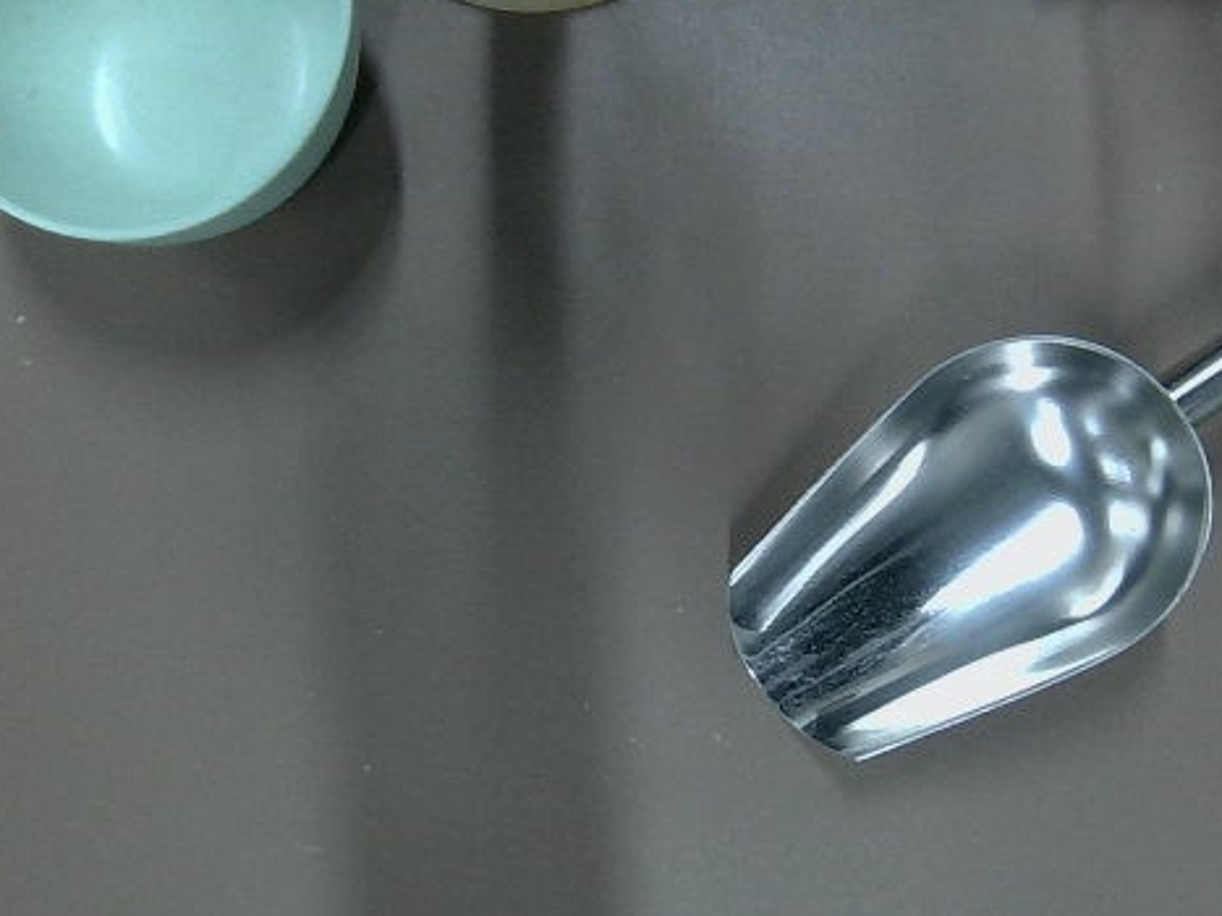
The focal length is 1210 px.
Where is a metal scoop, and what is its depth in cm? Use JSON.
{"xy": [1013, 524], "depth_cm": 35.8}
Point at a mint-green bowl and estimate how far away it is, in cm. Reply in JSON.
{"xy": [129, 92], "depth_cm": 39.1}
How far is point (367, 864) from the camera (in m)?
0.393
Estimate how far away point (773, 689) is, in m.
0.378
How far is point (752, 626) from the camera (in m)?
0.376
